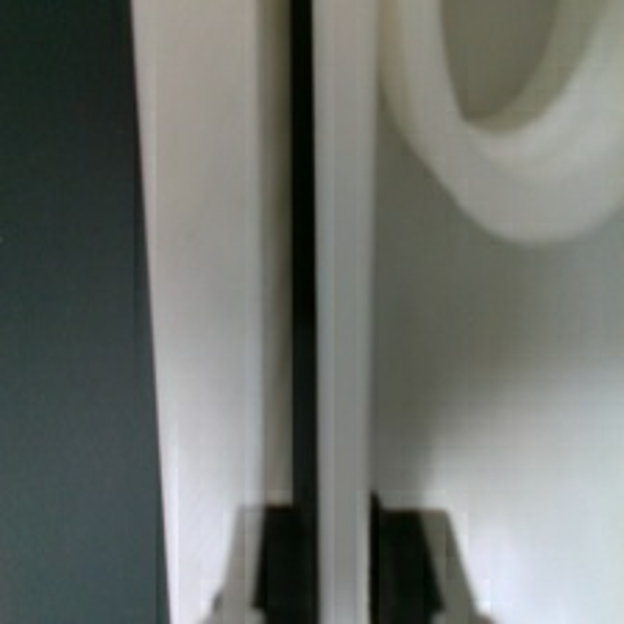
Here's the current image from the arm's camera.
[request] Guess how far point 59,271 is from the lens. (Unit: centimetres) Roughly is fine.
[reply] ~11 cm.
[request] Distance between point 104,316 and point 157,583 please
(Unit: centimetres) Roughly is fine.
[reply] ~5 cm.
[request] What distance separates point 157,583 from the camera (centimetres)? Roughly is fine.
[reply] ~13 cm.
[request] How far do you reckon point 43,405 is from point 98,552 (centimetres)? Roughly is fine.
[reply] ~3 cm.
